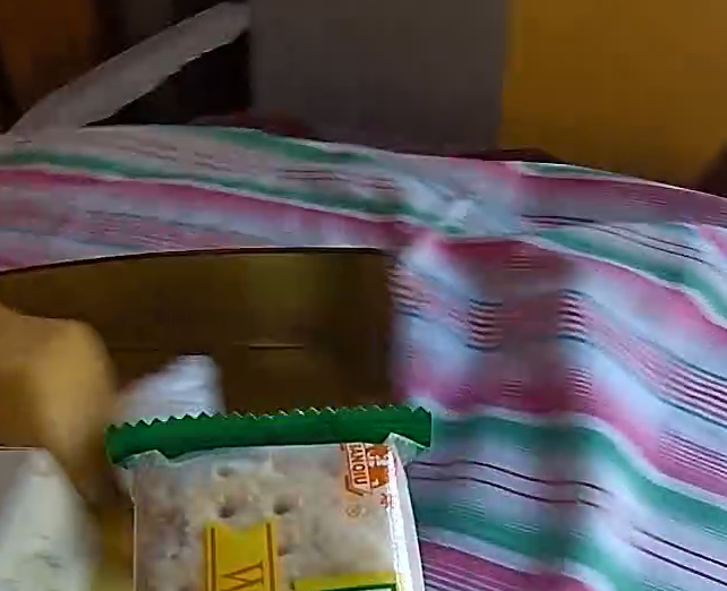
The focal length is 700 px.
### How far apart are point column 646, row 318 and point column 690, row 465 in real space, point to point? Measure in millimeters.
Approx. 82 millimeters.

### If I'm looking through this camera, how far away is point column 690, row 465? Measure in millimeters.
Approx. 256 millimeters.

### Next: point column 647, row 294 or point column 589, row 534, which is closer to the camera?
Point column 589, row 534.

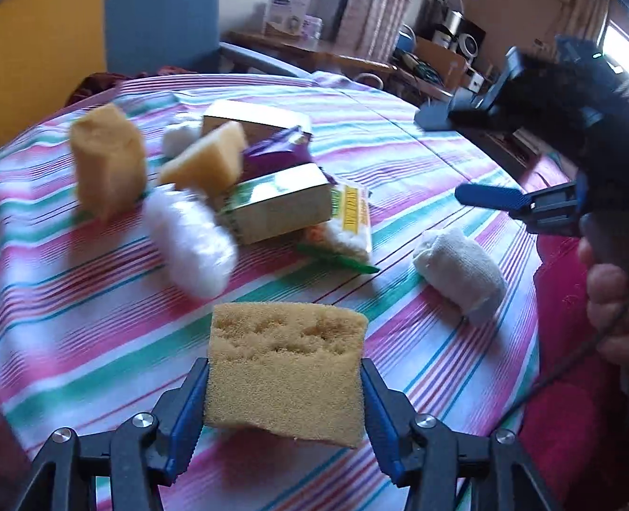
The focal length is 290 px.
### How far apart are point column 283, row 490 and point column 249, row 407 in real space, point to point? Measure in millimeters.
Approx. 50 millimeters.

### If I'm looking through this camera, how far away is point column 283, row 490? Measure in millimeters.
Approx. 100 millimeters.

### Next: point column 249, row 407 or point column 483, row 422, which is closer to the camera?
Point column 249, row 407.

